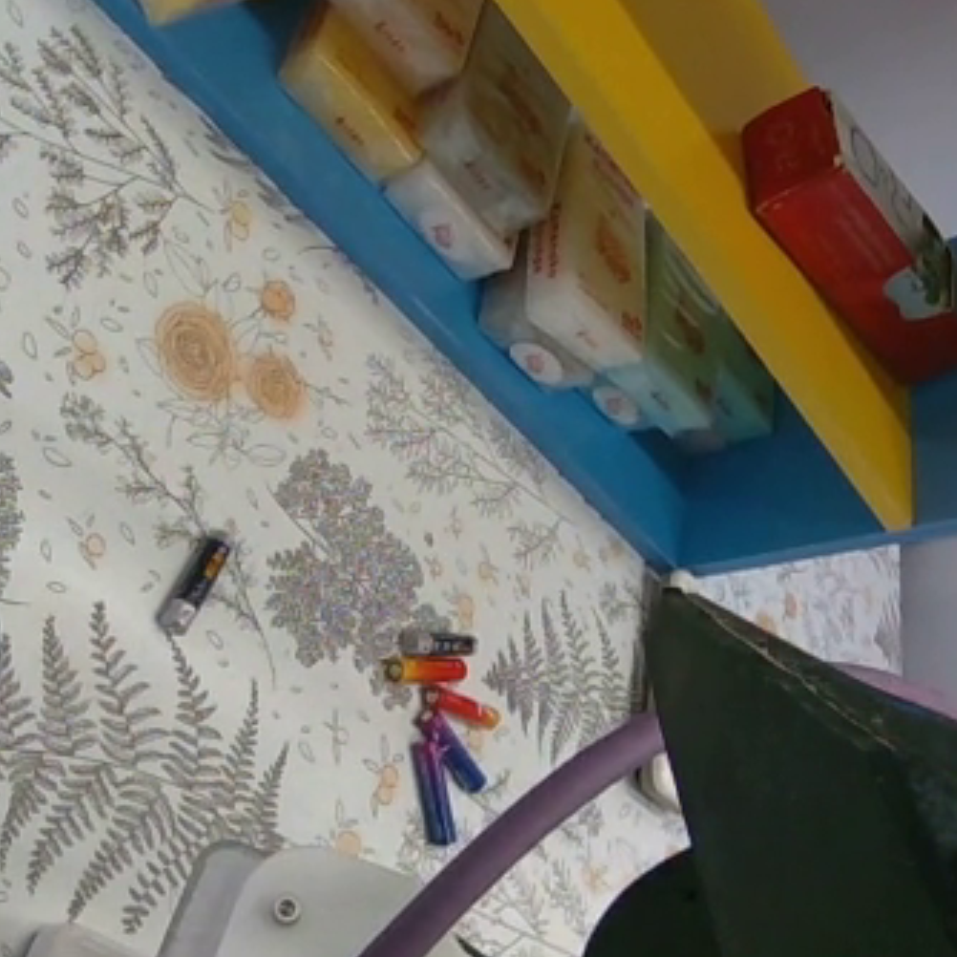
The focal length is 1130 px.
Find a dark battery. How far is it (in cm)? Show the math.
Pixel: (204, 565)
Endpoints: (167, 631), (223, 538)
Apparent span = sqrt((223 - 167)**2 + (631 - 538)**2) = 109 px
Actual span ~ 4.0 cm
Depth = focal length * actual span / apparent span = 1130 * 4.0 / 109 = 41.5 cm
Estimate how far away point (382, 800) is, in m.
0.451
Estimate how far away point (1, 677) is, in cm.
34.3
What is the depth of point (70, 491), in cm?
37.5
